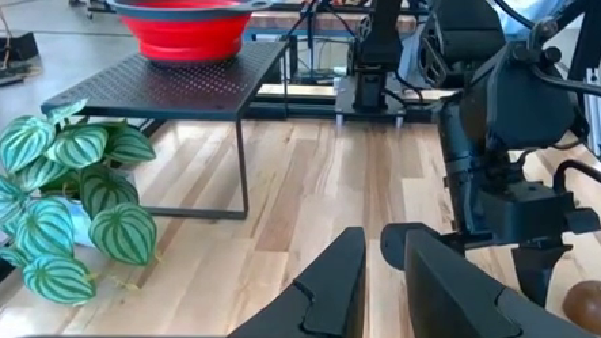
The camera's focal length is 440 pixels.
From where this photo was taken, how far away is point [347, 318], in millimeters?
65 millimeters
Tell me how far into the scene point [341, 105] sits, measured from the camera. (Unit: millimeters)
813 millimeters
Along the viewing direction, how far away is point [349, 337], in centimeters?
6.5 centimeters
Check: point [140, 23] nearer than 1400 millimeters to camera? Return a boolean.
True
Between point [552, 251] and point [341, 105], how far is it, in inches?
20.6 inches
